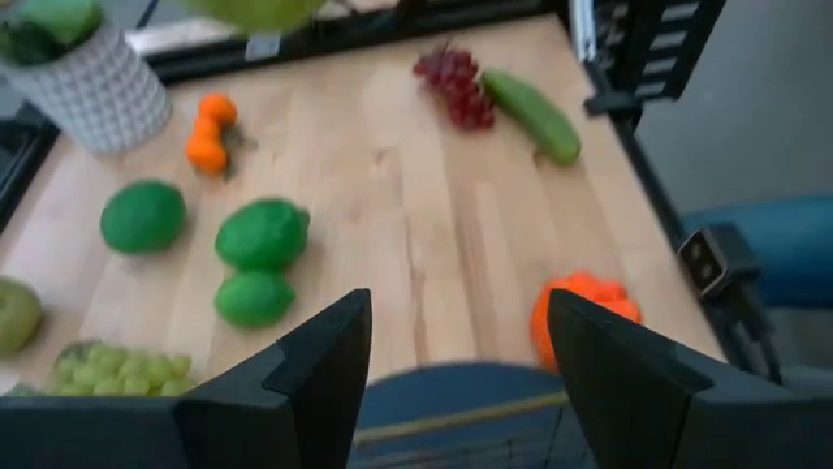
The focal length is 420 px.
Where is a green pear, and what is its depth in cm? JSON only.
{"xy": [21, 313], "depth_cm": 39.3}
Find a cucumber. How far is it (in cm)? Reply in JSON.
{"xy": [518, 99], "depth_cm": 45.9}
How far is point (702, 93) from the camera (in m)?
1.591
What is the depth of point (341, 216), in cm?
44.4
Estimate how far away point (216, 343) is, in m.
0.384
